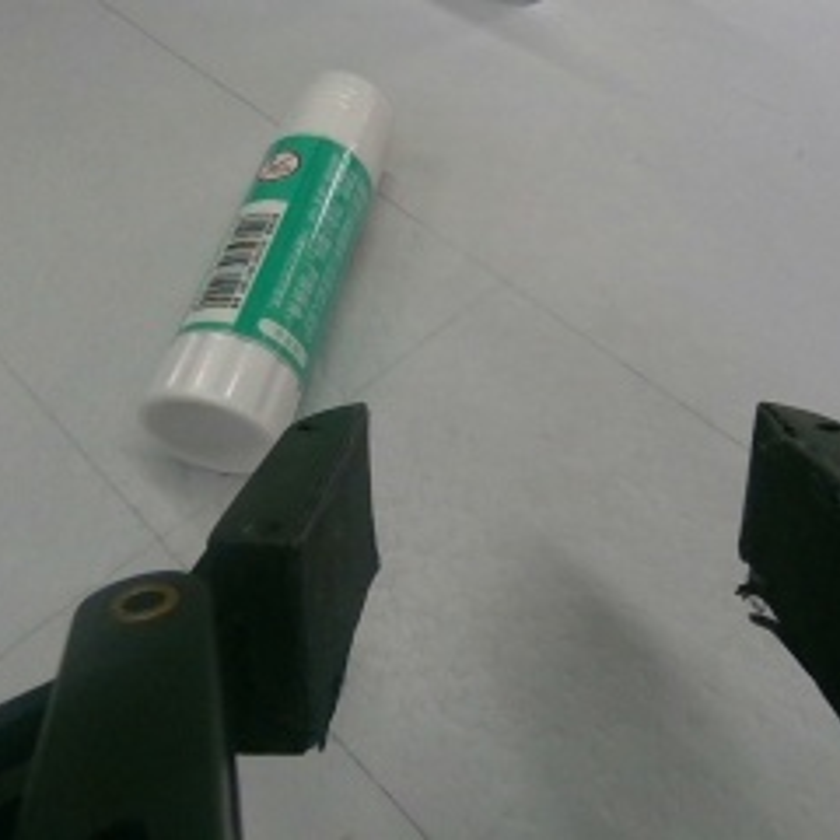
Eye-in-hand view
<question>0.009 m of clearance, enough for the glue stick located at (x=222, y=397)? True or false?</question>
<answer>False.</answer>
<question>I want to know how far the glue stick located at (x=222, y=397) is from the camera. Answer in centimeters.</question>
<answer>The distance from the camera to the glue stick located at (x=222, y=397) is 12.6 cm.</answer>
